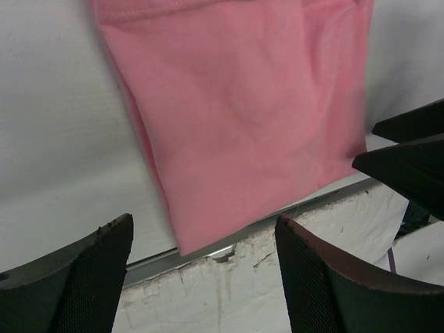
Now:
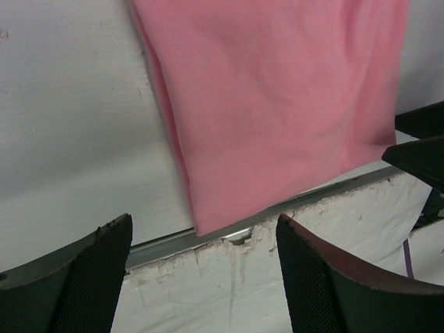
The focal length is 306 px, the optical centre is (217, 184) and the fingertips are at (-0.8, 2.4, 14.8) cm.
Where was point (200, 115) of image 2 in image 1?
[176, 141]
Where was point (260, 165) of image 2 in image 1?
[237, 185]
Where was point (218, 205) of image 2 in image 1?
[199, 225]
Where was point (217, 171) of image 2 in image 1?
[195, 193]
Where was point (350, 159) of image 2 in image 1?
[326, 175]
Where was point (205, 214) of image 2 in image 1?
[187, 233]
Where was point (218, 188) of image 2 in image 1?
[198, 209]
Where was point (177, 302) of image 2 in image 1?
[164, 322]
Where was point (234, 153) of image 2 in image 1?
[211, 175]
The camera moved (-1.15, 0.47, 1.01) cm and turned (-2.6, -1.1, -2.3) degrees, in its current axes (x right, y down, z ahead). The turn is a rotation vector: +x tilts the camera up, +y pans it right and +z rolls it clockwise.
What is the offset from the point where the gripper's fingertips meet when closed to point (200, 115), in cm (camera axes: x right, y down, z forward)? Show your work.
Same point in image 1: (176, 141)
Lens distortion: small
Corrected for the turn = (176, 141) rotated by (2.6, 1.1, 2.3) degrees = (184, 125)
Shift in x = 184 - 200 = -16 px
Pixels from centre = 184 - 217 = -33 px
Depth = (focal length * move right - pixels from centre * move ahead) / shift = (306 * (-1.15) - (-33) * 1.01) / (-16) = (-351.9 - (-33.33)) / (-16) = -318.57 / (-16) = 19.9 cm
Right of the camera = (x - centre x) * depth / focal length = (200 - 217) * 19.9 / 306 = -1.1 cm
Down from the camera = (y - centre y) * depth / focal length = (115 - 184) * 19.9 / 306 = -4.5 cm
Offset = (right, down, depth) - fingertips = (-1.1, -4.5, 19.9) - (-0.8, 2.4, 14.8) = (-0.3, -6.9, 5.1) cm
Would closing now pinch that exact spot? no
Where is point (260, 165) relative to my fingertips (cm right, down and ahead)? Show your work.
Same point in image 1: (237, 185)
Lens distortion: small
Corrected for the turn = (237, 185) rotated by (2.6, 1.1, 2.3) degrees = (243, 172)
Shift in x = 243 - 260 = -17 px
Pixels from centre = 243 - 217 = 26 px
Depth = (focal length * move right - pixels from centre * move ahead) / shift = (306 * (-1.15) - 26 * 1.01) / (-17) = (-351.9 - 26.26) / (-17) = -378.16 / (-17) = 22.2 cm
Right of the camera = (x - centre x) * depth / focal length = (260 - 217) * 22.2 / 306 = 3.1 cm
Down from the camera = (y - centre y) * depth / focal length = (165 - 184) * 22.2 / 306 = -1.4 cm
Offset = (right, down, depth) - fingertips = (3.1, -1.4, 22.2) - (-0.8, 2.4, 14.8) = (3.9, -3.8, 7.4) cm
Would closing now pinch that exact spot? no
